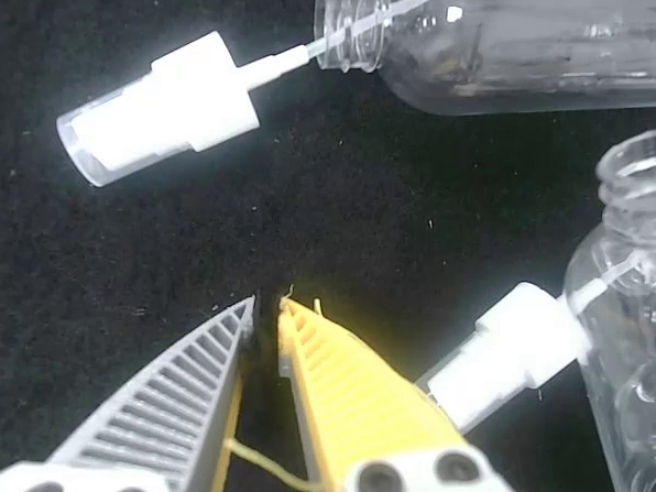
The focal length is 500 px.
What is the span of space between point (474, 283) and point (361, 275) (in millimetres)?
33

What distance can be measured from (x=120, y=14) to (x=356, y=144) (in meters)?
0.071

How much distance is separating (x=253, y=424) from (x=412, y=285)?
0.186 feet

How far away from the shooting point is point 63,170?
0.127 m

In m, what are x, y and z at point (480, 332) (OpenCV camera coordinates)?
(0.038, 0.021, 0.126)

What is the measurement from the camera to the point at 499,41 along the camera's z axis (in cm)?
11.0

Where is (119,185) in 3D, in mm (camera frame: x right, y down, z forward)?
(-54, -16, 129)

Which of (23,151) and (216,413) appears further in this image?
(23,151)

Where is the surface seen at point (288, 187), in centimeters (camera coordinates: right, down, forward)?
(-1.1, -1.6, 13.6)

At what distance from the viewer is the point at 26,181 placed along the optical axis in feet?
0.413

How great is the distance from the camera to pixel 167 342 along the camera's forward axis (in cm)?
13.0

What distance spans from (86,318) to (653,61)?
14.9 centimetres

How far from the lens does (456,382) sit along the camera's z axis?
12.2cm

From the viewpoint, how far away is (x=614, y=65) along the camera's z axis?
115mm

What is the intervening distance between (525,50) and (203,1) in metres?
0.083

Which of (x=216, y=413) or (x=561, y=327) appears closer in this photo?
(x=216, y=413)

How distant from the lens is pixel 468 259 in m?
0.143

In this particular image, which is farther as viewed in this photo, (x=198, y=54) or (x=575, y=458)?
(x=575, y=458)

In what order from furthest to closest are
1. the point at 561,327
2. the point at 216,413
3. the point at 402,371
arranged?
the point at 402,371, the point at 561,327, the point at 216,413

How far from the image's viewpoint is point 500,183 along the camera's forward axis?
0.475 ft

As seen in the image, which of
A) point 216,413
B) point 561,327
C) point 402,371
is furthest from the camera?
point 402,371

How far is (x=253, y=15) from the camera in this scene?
0.136 m

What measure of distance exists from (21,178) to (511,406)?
0.144 m
